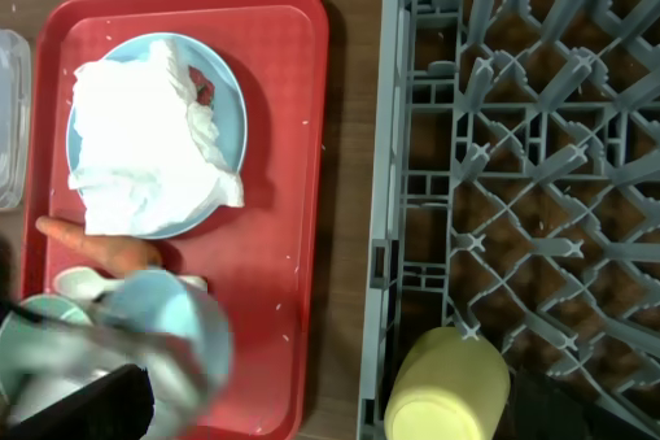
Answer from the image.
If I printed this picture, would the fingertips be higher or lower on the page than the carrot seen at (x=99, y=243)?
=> Lower
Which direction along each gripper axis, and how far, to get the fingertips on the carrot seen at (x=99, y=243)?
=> Left 20.6 centimeters; down 9.3 centimeters; forward 26.3 centimeters
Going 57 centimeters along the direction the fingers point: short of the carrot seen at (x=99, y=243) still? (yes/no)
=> No
